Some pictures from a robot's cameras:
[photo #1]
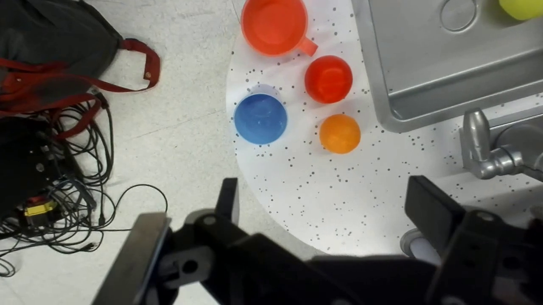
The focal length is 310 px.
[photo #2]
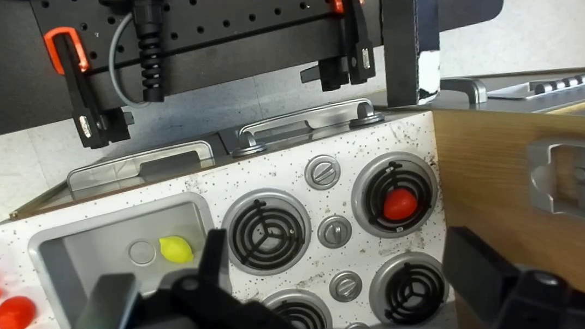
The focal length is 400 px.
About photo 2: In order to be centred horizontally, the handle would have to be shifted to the right.
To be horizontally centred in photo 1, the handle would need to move left.
